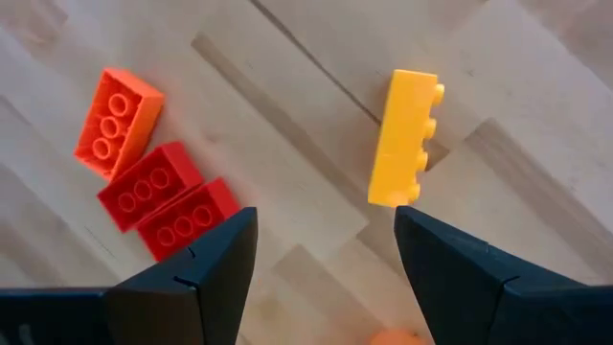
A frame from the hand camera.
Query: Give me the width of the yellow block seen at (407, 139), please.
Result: 21 millimetres
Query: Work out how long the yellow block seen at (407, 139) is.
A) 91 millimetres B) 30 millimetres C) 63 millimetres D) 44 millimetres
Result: C) 63 millimetres
